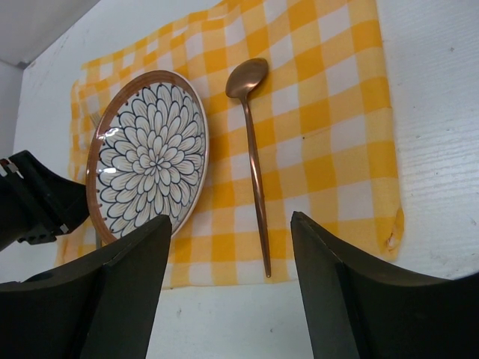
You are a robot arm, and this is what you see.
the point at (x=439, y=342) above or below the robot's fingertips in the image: Below.
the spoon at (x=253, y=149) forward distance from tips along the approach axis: 11.4 cm.
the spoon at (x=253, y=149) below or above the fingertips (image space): Above.
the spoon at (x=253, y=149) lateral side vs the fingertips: Right.
